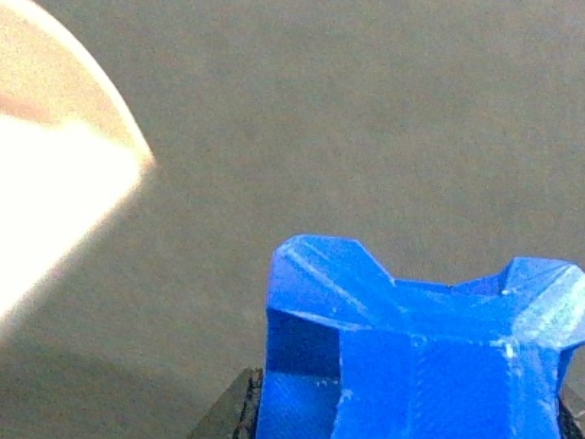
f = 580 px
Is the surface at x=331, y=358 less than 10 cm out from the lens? yes
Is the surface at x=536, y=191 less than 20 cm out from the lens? no
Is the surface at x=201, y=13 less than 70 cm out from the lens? yes
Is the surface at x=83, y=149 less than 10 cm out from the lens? no
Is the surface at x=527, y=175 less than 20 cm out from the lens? no
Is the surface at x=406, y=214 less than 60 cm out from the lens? yes
